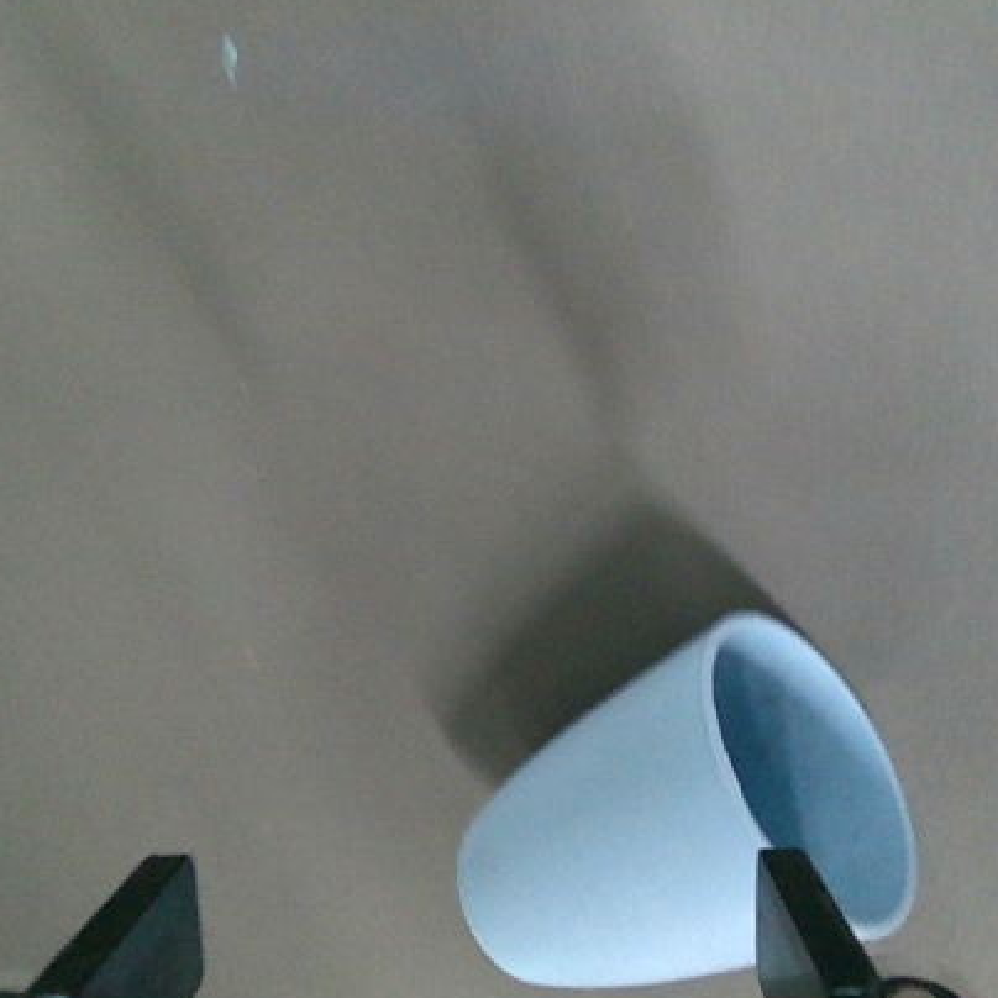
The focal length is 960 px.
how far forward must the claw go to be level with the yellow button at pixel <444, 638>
not in frame
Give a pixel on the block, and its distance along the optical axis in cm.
not visible
